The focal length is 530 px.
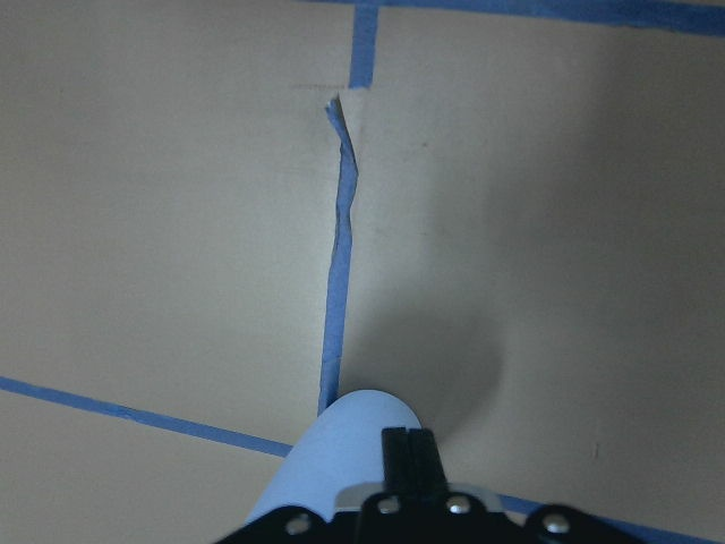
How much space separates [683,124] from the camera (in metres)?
0.206

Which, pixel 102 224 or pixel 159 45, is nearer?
pixel 159 45

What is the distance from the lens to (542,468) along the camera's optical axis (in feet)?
0.890

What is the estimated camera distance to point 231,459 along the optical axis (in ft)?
1.022

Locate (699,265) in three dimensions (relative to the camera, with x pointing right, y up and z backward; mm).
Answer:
(142, 4, -222)

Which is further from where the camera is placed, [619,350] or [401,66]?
[619,350]

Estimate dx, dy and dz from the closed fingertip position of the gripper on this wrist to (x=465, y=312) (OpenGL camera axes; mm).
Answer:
(35, 39, -90)

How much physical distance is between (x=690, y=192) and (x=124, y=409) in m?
0.317

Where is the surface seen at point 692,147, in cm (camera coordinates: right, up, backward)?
(13.0, 5.0, -20.8)

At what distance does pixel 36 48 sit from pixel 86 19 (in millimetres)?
32

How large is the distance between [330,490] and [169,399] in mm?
154

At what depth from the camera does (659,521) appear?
268 mm

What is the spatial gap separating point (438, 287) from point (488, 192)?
0.050m

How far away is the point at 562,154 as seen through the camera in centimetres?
21.8

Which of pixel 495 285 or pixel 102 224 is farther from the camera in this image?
pixel 102 224

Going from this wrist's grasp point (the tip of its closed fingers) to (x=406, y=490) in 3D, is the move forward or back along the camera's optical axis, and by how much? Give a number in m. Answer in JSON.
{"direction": "back", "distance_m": 0.038}

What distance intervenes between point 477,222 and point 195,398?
0.614ft

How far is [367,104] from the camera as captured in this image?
0.227 meters

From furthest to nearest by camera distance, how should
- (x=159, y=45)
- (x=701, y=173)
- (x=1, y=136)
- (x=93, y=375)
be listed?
(x=93, y=375) > (x=1, y=136) > (x=159, y=45) > (x=701, y=173)

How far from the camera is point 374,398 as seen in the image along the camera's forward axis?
26.2 centimetres

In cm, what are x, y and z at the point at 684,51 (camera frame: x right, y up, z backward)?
(12.1, 8.4, -19.7)

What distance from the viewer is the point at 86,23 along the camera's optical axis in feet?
0.785

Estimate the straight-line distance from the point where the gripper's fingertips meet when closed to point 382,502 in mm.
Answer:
49

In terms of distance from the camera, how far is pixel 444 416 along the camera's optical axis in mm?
272

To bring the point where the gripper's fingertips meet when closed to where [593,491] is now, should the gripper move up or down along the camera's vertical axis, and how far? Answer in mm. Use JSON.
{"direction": "down", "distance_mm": 54}

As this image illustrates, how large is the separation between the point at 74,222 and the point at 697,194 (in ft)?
0.970

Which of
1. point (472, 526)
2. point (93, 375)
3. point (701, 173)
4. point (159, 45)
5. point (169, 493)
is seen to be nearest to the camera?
point (472, 526)
